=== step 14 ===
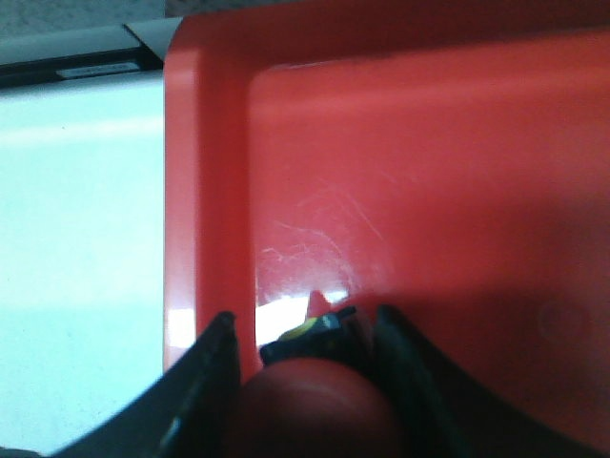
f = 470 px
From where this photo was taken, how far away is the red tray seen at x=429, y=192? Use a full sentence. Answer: In this image, the depth of the red tray seen at x=429, y=192 is roughly 18.3cm.
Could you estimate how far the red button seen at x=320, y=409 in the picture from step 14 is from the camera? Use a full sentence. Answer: From the lens, the red button seen at x=320, y=409 in the picture from step 14 is about 9.0cm away.
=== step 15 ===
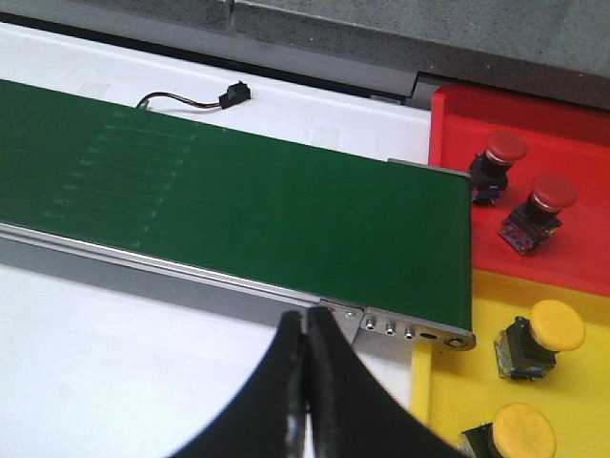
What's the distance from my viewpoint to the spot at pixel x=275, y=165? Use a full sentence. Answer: Relative to the camera, the spot at pixel x=275, y=165 sits at a depth of 41.3cm.
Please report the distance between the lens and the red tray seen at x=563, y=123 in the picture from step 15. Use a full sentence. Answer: The red tray seen at x=563, y=123 in the picture from step 15 is at a depth of 55.0cm.
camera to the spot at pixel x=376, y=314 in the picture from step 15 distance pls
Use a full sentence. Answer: The distance between the camera and the spot at pixel x=376, y=314 in the picture from step 15 comes out to 33.8cm.
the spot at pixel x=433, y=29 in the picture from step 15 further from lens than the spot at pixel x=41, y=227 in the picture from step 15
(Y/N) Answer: Y
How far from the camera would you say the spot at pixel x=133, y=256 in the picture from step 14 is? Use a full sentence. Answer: Seen from the camera, the spot at pixel x=133, y=256 in the picture from step 14 lies at a depth of 20.0cm.
